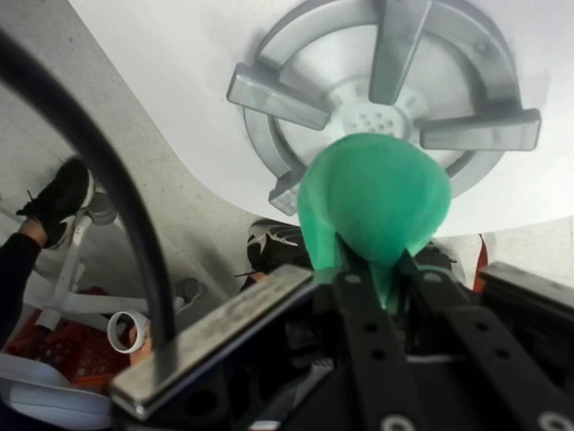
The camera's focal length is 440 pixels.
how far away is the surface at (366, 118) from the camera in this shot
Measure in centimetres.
Roughly 21.9 centimetres.
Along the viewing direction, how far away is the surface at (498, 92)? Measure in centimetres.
18.9 centimetres from the camera.
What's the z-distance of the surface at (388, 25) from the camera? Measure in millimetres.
Around 165 millimetres.
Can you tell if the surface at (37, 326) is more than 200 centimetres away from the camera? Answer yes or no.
No
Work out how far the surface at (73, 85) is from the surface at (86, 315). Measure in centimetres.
Around 75.1 centimetres.
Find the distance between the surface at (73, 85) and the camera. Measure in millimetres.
I'd say 875 millimetres.
